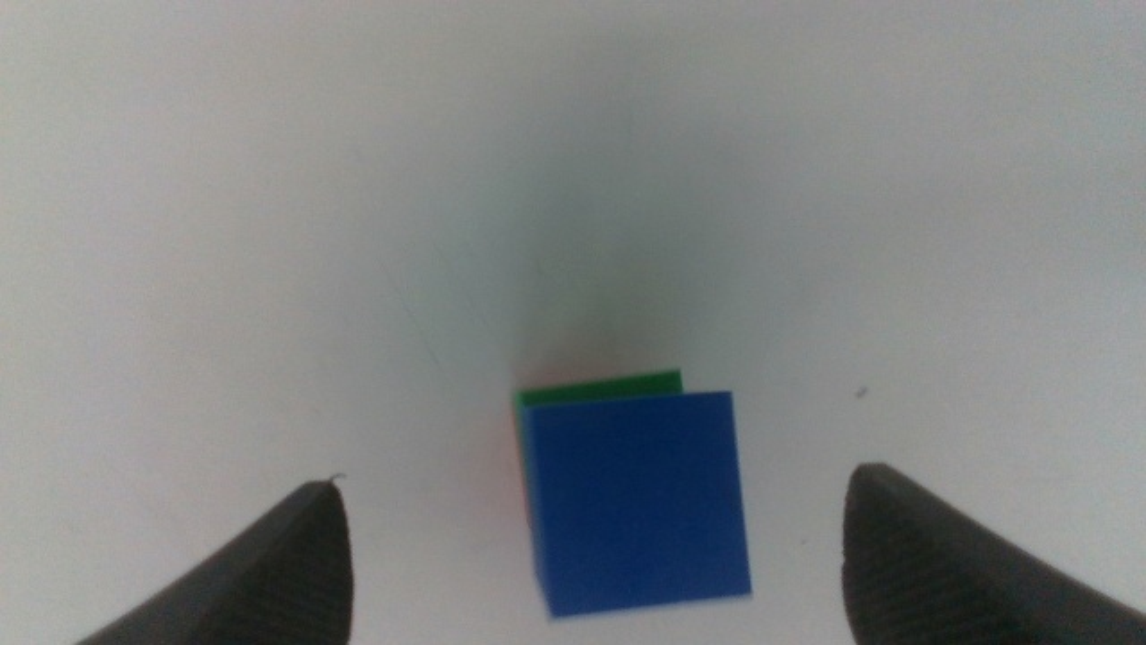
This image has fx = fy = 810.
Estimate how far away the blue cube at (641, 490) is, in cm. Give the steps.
Actual size ≈ 5.7 cm
Edges: (529, 504), (740, 479)
Apparent size = sqrt((740 - 529)^2 + (504 - 479)^2) = 212 px
Distance from the camera = focal length * actual size / apparent size = 810 * 5.7 / 212 = 21.8 cm
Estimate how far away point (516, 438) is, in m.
0.321
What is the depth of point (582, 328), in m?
0.327
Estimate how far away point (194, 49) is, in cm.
31.3
